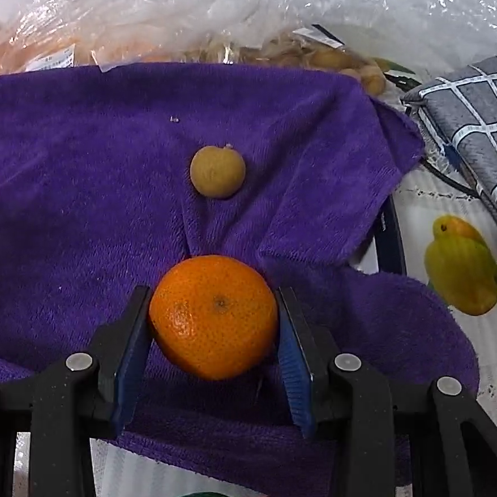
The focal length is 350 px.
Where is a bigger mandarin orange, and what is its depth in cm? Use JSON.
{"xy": [213, 316], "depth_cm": 9.4}
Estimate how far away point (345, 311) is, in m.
0.128
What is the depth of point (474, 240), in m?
0.157
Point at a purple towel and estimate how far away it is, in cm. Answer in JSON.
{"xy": [105, 138], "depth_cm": 22.0}
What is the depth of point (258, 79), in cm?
20.8
